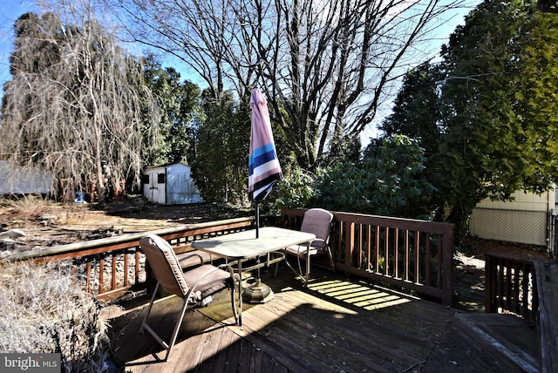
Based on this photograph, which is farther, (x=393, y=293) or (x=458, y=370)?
(x=393, y=293)

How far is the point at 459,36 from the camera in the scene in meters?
6.70

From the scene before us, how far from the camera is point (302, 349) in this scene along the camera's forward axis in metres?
2.24

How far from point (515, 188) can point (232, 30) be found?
26.7ft

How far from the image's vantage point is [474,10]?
6.07 meters

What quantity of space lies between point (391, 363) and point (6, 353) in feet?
7.77

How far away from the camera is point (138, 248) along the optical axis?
324 centimetres

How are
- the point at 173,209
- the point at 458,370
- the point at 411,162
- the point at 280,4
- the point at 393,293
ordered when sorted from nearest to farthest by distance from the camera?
the point at 458,370 → the point at 393,293 → the point at 411,162 → the point at 280,4 → the point at 173,209

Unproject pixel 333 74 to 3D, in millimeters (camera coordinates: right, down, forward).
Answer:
(1656, -3405, 8383)

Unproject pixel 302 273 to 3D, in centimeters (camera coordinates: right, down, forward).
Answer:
(35, 128, 407)

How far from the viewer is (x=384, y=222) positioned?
349 cm

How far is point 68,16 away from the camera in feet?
24.3

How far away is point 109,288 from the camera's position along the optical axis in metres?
3.38

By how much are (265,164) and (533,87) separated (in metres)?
4.99

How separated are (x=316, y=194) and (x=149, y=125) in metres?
7.87

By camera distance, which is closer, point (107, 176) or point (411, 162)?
point (411, 162)

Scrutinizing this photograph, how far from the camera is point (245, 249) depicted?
2.70 m

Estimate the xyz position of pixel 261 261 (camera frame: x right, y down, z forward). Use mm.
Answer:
(-281, 1187, 4340)

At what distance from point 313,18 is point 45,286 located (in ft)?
26.8

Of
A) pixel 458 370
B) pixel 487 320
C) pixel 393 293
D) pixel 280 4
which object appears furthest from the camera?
pixel 280 4

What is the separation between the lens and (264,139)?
294cm

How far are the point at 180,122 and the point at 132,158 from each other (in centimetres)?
1141

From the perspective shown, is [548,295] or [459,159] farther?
[459,159]
